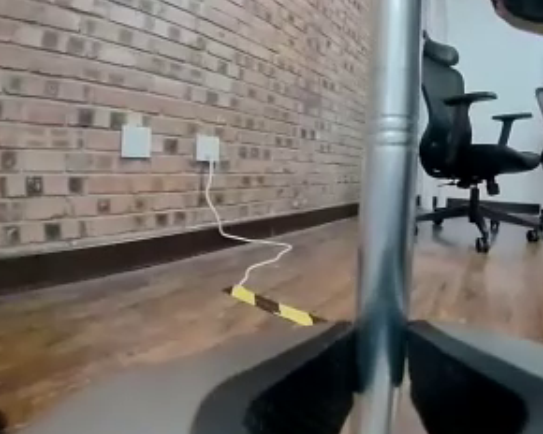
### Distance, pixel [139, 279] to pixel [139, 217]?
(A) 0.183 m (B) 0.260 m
A

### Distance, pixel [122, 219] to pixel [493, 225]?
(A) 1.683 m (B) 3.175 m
A

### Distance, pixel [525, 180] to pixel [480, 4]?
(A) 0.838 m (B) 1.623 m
B

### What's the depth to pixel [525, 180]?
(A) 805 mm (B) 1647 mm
B

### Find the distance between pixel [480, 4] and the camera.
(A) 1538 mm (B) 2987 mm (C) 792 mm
A

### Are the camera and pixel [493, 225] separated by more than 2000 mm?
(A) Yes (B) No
B

